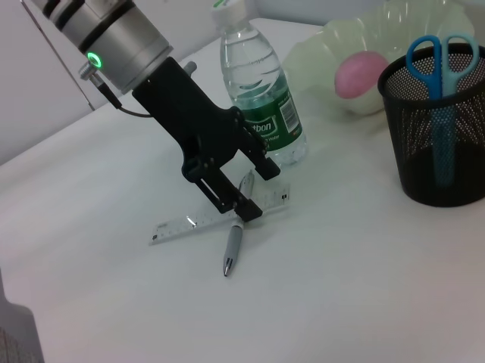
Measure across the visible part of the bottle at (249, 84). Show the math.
Real span ≈ 5.8 cm
Edges: (228, 93), (283, 71)
Span in pixels = √((283 - 228)² + (93 - 71)²) = 59 px
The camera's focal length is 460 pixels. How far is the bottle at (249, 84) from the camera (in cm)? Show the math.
Depth = focal length · real span / span in pixels = 460 · 5.8 / 59 = 45.2 cm
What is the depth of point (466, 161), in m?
0.34
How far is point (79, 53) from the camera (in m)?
0.82
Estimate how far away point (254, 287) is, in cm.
37.8
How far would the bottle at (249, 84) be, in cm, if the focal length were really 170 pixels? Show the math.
Depth = focal length · real span / span in pixels = 170 · 5.8 / 59 = 16.7 cm
